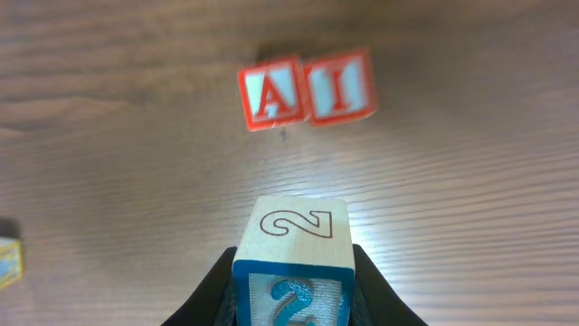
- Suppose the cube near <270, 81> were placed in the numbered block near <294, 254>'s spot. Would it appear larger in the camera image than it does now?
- yes
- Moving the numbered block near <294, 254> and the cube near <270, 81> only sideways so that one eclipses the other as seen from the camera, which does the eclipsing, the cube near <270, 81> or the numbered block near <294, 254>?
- the numbered block
